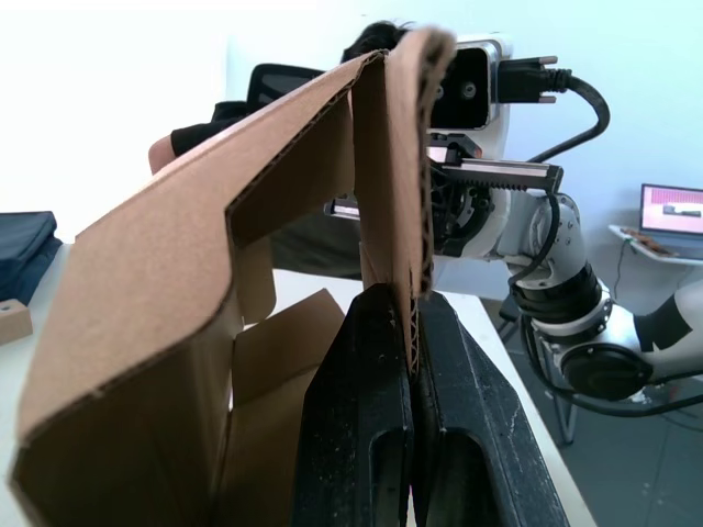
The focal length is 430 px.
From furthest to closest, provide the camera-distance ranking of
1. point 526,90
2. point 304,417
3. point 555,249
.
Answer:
point 555,249, point 526,90, point 304,417

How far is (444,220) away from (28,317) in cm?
54.4

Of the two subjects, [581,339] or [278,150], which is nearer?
[278,150]

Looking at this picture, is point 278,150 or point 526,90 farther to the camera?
point 526,90

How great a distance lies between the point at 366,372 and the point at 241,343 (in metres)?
0.098

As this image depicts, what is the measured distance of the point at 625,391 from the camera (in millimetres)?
348

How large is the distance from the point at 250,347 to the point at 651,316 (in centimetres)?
34.6

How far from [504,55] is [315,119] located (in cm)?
16.9

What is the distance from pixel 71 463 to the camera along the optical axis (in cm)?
6.8

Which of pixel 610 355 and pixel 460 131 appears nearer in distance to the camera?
pixel 460 131

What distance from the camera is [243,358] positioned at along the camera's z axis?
146 mm

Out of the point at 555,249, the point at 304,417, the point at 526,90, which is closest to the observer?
the point at 304,417

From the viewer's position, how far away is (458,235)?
246 mm

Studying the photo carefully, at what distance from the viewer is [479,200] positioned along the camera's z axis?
240 millimetres

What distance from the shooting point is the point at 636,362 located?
13.13 inches

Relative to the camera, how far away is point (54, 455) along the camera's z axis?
64 mm

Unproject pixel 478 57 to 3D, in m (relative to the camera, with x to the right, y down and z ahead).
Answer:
(0.057, -0.092, 0.193)

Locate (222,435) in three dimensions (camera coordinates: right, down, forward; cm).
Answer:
(-3.5, 4.7, 11.8)

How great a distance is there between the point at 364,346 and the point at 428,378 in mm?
11

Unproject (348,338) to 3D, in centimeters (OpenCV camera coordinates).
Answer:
(0.0, 1.2, 7.1)

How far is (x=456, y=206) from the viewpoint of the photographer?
227 mm

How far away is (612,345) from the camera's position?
333 millimetres

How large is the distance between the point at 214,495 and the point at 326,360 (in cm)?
6.0
